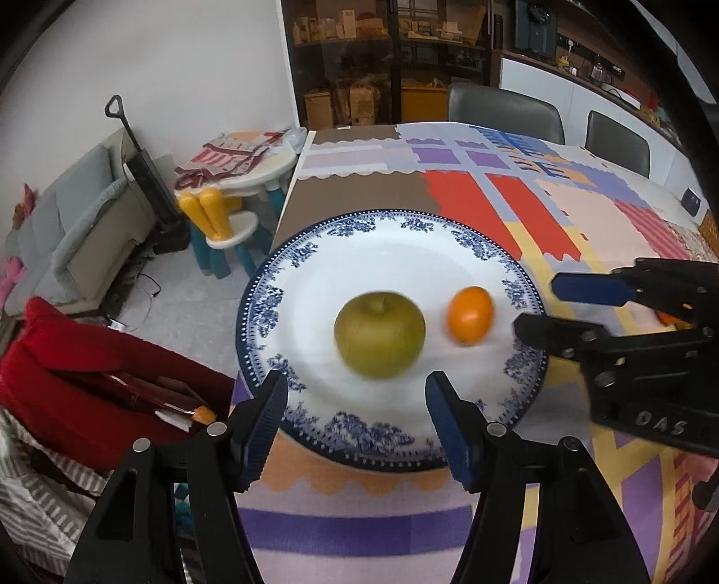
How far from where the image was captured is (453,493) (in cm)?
11.6

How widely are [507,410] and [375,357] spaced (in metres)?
0.080

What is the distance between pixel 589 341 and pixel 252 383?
16.8 centimetres

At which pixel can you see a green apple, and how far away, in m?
(379, 333), 0.133 m

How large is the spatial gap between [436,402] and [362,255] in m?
0.149

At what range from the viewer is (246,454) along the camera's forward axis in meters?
0.067

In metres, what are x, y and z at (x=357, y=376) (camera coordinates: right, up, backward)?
(0.000, -0.042, -0.160)

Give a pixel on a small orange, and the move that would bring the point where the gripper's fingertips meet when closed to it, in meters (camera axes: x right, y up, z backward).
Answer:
(469, 316), offset (0.066, 0.029, -0.020)

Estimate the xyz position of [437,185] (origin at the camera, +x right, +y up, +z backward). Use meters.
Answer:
(0.098, 0.146, -0.304)

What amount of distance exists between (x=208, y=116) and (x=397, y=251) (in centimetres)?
157.8

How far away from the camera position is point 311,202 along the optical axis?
293mm

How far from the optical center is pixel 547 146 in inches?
17.69

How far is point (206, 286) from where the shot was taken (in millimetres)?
1250

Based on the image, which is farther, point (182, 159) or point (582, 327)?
point (182, 159)

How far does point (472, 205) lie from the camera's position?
274mm

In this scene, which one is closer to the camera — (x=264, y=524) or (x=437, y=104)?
(x=264, y=524)

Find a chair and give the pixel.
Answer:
(68, 377)

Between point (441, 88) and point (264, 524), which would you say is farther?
point (441, 88)

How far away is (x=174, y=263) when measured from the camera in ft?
4.612

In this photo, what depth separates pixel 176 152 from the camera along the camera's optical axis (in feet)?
4.023
